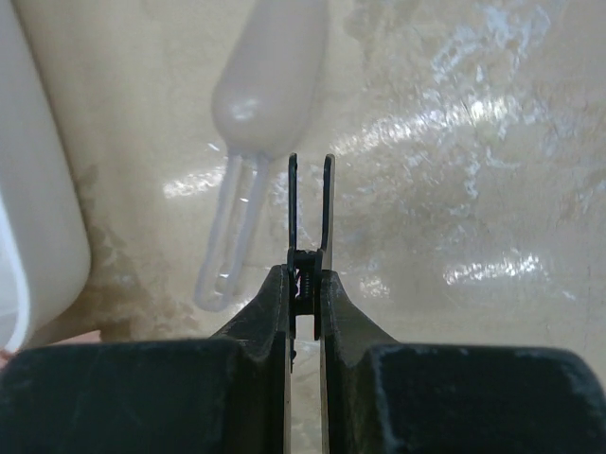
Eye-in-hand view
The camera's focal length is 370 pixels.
[request] how far away is the point at (381,333) from the camera in this shot
Tell me briefly.
[reply] About 0.085 metres from the camera.
[request] Which has the larger distance to the camera, the point at (22,198) or the point at (122,269)? Tell me briefly.
[reply] The point at (122,269) is more distant.
[request] What distance separates the point at (586,109) from the camera? Tell me briefly.
[reply] Estimated at 0.216 metres.
[request] Work out how far the point at (478,102) is from the camera's viewpoint. Tell me briefly.
[reply] 0.229 metres, roughly.
[request] Give me the depth of the point at (186,125). Tell me briefly.
[reply] 0.276 metres or so.
[request] The point at (21,235) is how far from the camera? Tell me briefly.
[reply] Depth: 0.232 metres.
